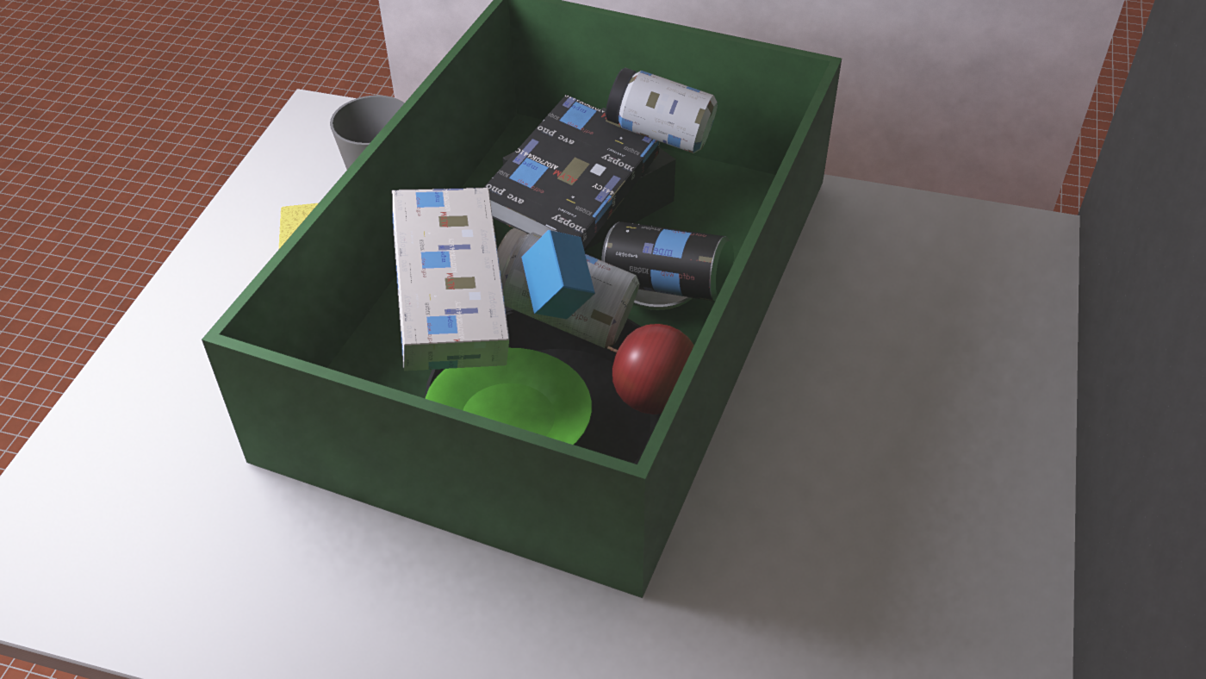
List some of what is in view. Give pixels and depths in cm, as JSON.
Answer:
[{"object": "box", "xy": [449, 279], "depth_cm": 107.9}, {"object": "block", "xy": [557, 275], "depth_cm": 107.0}]

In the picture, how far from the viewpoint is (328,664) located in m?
1.00

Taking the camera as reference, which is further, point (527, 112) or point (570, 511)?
point (527, 112)

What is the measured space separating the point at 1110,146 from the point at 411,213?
73.1 cm

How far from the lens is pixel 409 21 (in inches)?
70.73

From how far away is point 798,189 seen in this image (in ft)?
4.13

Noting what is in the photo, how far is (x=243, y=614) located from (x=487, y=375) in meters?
0.30

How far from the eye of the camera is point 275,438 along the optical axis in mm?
1094

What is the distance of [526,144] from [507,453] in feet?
1.47

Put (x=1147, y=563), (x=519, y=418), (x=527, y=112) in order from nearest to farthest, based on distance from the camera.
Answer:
(x=1147, y=563), (x=519, y=418), (x=527, y=112)

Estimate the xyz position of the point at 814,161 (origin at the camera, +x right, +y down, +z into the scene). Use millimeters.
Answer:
(229, -192, 1312)

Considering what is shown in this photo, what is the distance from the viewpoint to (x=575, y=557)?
3.405ft

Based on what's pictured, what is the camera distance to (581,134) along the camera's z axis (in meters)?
1.31

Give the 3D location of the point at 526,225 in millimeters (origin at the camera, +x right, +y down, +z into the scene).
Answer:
(-79, -118, 1253)

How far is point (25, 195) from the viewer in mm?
2597

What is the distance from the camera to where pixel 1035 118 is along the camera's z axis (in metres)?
1.63

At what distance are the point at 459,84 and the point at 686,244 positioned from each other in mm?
335

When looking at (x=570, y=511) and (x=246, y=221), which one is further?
(x=246, y=221)
